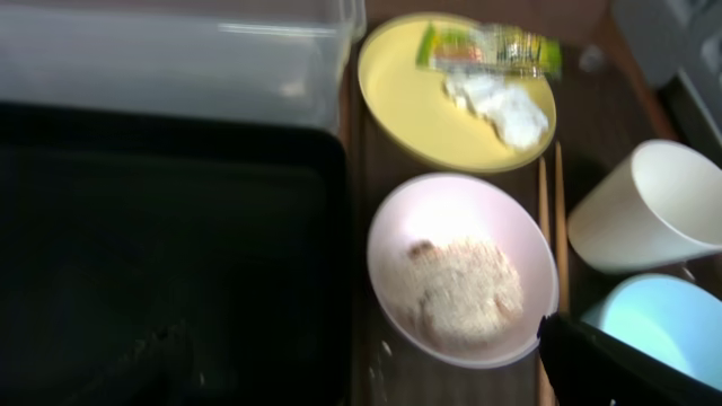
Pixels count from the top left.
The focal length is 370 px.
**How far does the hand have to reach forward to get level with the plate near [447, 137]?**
The plate near [447, 137]: 24.4 centimetres.

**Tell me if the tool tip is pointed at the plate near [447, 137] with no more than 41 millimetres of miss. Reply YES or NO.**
NO.

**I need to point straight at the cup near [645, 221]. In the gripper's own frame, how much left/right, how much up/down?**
You'd move 17.1 centimetres to the right and 3.4 centimetres down.

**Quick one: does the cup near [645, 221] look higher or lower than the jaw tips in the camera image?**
The cup near [645, 221] is higher in the camera image.

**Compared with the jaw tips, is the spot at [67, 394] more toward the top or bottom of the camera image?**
The spot at [67, 394] is closer to the bottom edge than the jaw tips.

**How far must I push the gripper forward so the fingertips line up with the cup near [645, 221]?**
12.2 centimetres in the pointing direction.

